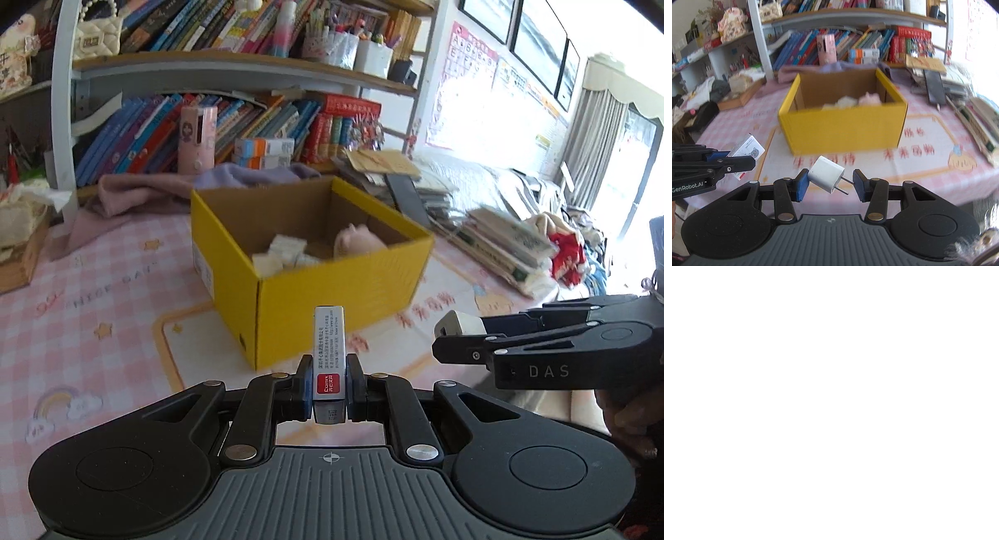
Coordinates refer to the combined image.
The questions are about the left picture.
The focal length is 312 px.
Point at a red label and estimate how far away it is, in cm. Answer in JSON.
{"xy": [328, 384], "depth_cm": 11.2}
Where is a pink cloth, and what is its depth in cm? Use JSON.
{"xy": [137, 191], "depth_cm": 46.6}
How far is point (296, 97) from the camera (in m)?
0.743
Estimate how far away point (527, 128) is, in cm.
180.4
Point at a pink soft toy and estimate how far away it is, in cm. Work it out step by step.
Position in the image: (356, 245)
Opposite edges: (334, 241), (377, 236)
Apparent span = √((377 - 334)² + (241 - 236)²) = 43 px
Physical span ≈ 5.6 cm
Depth = focal length · physical span / apparent span = 312 · 5.6 / 43 = 40.6 cm
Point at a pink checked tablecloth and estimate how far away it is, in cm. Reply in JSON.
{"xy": [91, 291], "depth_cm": 33.0}
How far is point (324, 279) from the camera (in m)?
0.276
